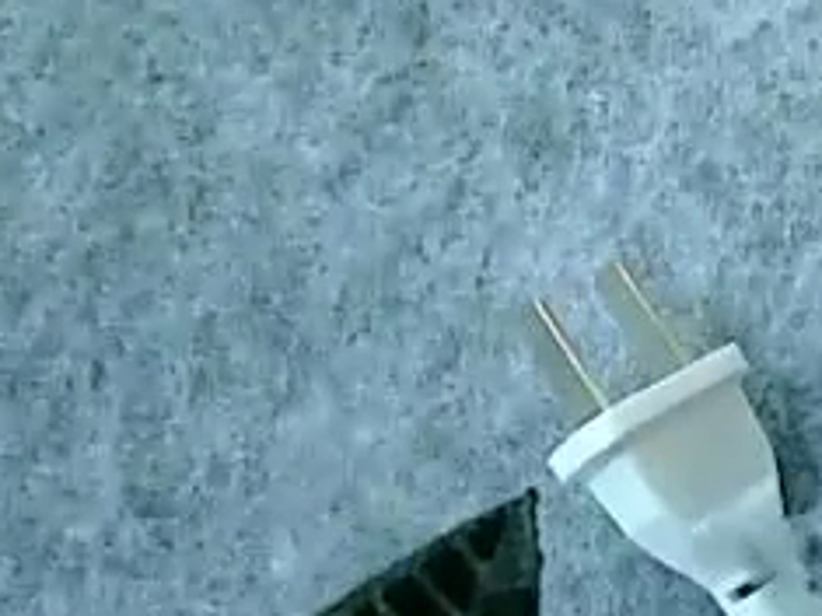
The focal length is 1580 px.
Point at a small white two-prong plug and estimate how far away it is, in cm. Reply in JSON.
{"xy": [683, 474], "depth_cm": 16.6}
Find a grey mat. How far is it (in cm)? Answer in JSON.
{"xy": [43, 5], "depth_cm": 21.8}
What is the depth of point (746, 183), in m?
0.191
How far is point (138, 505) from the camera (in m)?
0.192
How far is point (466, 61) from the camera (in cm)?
20.4
